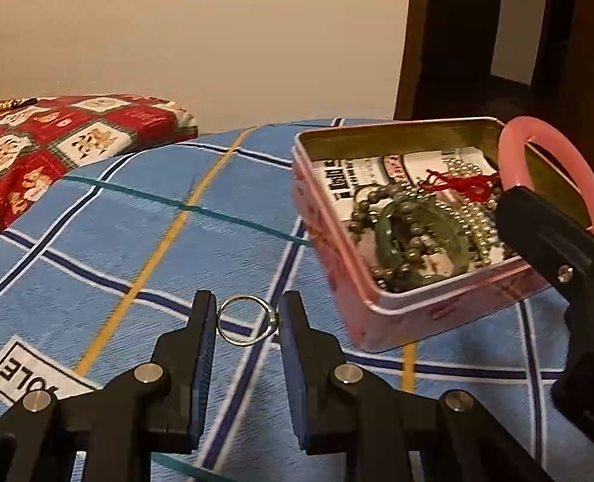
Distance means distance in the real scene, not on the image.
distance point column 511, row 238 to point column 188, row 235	7.4 in.
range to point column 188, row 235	9.1 in.
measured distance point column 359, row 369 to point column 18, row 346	7.0 in.
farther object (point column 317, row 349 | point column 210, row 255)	Point column 210, row 255.
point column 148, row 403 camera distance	2.5 in.
